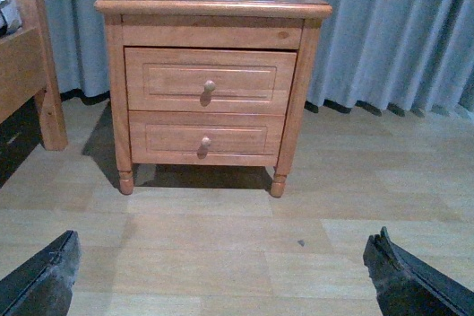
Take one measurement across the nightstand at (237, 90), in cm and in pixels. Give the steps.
Actual span ≈ 43.8 cm
Endpoints: (110, 88), (306, 92)
Span in pixels = sqrt((306 - 110)^2 + (92 - 88)^2) = 196 px
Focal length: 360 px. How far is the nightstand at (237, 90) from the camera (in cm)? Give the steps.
Distance = focal length * actual span / span in pixels = 360 * 43.8 / 196 = 80.4 cm
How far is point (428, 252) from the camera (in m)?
0.803
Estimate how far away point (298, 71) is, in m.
0.777
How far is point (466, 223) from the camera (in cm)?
89.6
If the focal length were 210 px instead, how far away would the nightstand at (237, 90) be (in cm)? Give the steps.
Distance = focal length * actual span / span in pixels = 210 * 43.8 / 196 = 46.9 cm
